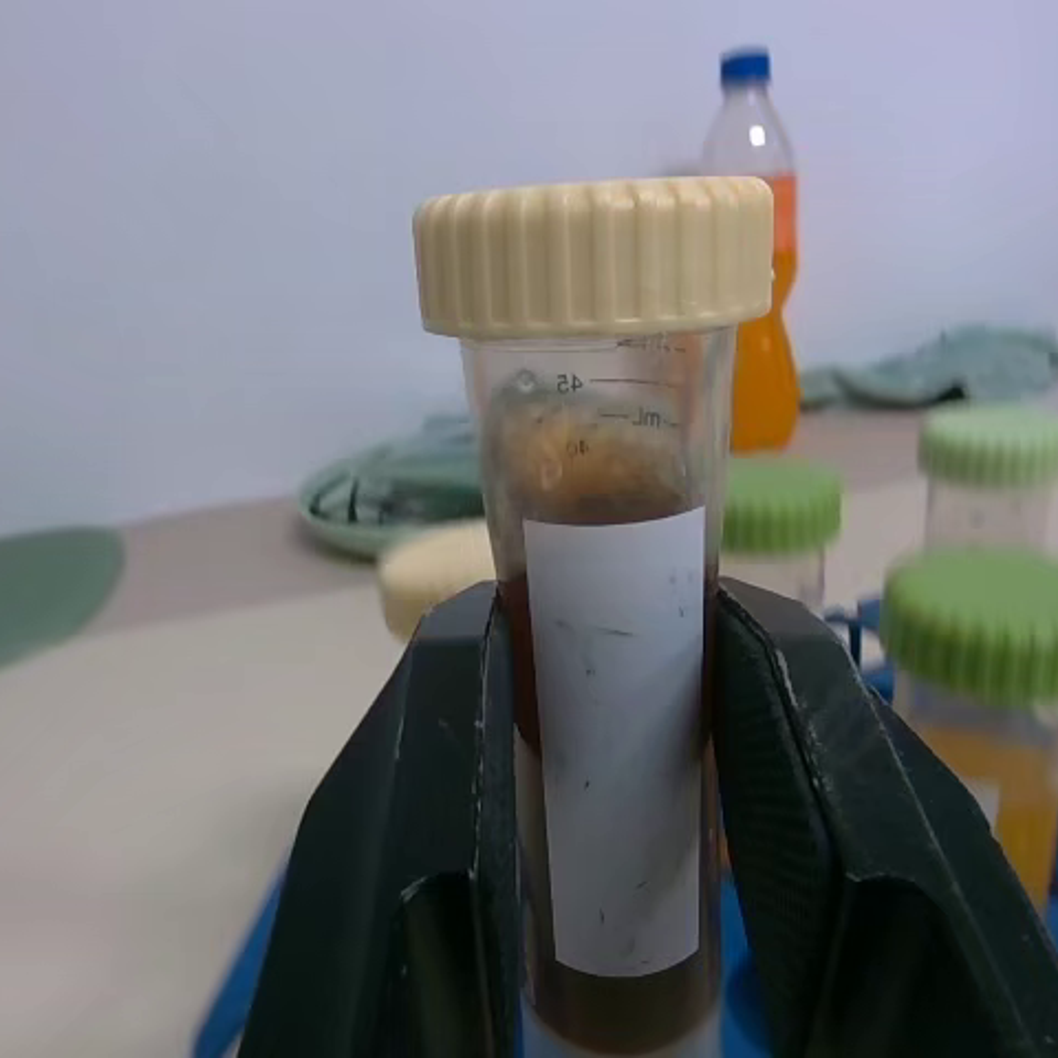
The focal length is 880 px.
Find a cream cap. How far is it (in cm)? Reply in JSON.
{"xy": [618, 254], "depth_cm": 7.2}
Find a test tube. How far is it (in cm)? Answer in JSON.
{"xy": [598, 298], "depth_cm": 7.3}
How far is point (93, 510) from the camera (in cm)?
58.2
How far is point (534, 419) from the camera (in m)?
0.083
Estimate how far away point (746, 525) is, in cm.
18.6
